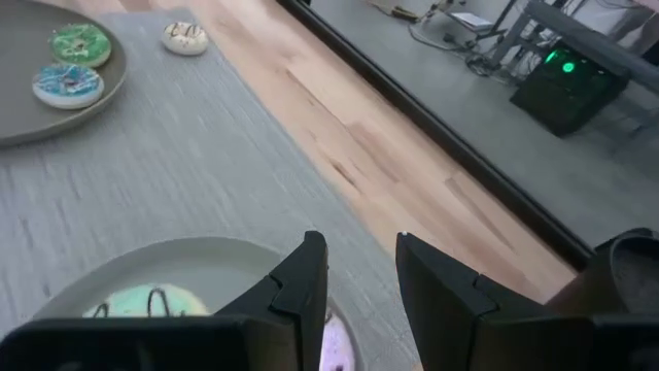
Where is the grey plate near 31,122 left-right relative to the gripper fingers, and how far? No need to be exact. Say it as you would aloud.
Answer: Left two hundred fifty-two millimetres.
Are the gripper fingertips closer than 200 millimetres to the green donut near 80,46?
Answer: No.
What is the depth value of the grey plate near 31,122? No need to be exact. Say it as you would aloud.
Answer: Two hundred sixty-six millimetres.
